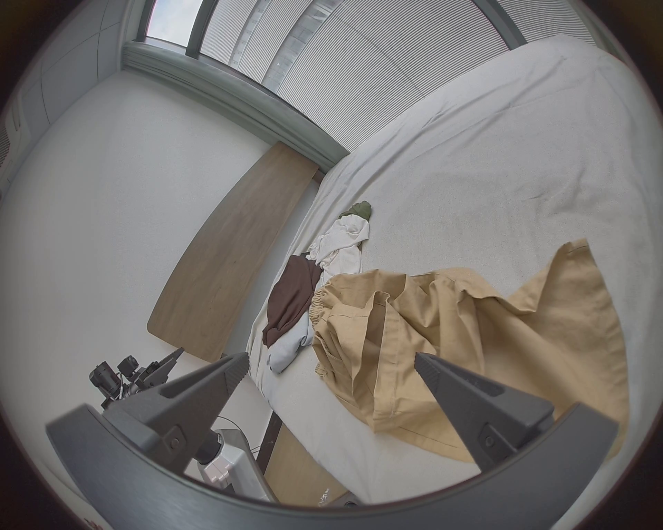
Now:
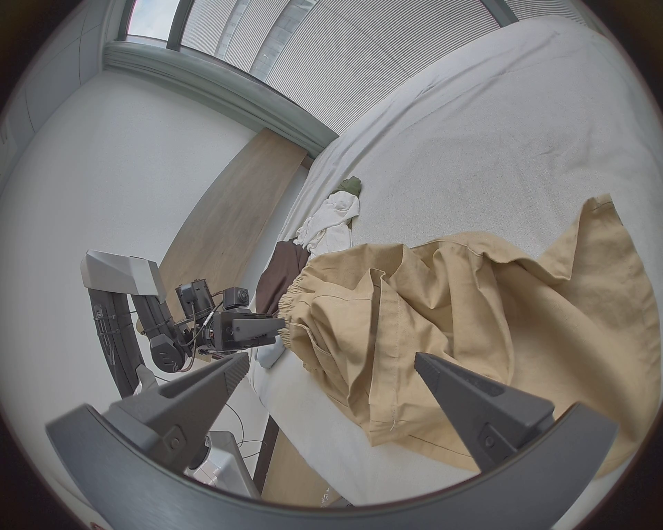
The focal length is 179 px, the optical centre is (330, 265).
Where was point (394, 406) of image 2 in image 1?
[392, 399]
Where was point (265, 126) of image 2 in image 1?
[278, 139]
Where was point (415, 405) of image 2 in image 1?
[408, 399]
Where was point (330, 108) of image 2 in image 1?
[342, 125]
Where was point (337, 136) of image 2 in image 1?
[347, 153]
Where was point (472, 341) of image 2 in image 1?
[454, 354]
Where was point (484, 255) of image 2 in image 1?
[464, 291]
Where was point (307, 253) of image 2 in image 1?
[319, 269]
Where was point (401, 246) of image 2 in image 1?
[404, 276]
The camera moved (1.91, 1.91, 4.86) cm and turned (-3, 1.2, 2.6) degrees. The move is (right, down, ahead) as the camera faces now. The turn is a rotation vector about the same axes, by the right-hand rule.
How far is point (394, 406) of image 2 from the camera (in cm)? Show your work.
Match in image 1: (392, 399)
Lens distortion: too large to triangulate
Depth by eye ≈ 10.8 cm
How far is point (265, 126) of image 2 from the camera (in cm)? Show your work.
Match in image 1: (278, 139)
Lens distortion: too large to triangulate
Depth by eye ≈ 106.5 cm
